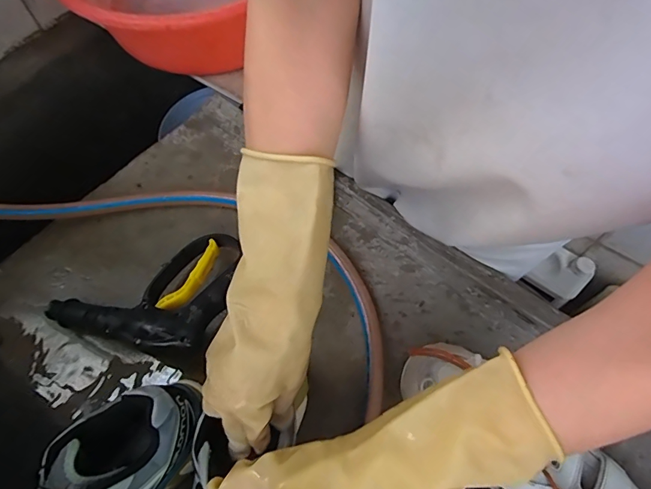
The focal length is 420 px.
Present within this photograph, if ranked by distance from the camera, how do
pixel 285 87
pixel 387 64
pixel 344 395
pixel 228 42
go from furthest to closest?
pixel 228 42
pixel 344 395
pixel 285 87
pixel 387 64

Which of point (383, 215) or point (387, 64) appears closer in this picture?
point (387, 64)

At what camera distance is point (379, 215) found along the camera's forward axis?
0.560 m

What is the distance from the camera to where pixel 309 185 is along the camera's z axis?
29.2 cm

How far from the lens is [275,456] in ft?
1.032

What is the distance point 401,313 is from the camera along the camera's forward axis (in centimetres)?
51.3

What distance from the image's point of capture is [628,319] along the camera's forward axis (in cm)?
24.7

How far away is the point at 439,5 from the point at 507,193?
139 mm

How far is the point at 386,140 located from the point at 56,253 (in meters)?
0.500

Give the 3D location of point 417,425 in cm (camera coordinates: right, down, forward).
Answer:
(6.0, 11.8, 27.8)

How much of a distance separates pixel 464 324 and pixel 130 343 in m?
0.382

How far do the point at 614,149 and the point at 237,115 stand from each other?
0.557 meters

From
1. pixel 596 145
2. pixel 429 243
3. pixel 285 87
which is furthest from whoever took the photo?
pixel 429 243

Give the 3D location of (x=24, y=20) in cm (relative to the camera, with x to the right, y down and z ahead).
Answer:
(-59.4, -44.2, 83.5)

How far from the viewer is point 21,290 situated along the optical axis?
1.841ft

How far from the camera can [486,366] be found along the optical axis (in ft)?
0.890

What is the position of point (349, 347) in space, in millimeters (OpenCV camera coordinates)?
(29, 122, 502)

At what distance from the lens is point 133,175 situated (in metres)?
0.650

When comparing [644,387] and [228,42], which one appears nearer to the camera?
[644,387]

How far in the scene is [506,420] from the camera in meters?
0.256

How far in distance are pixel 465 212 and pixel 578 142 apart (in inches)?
5.40

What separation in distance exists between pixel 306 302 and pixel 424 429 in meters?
0.119

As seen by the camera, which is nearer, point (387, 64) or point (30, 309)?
point (387, 64)
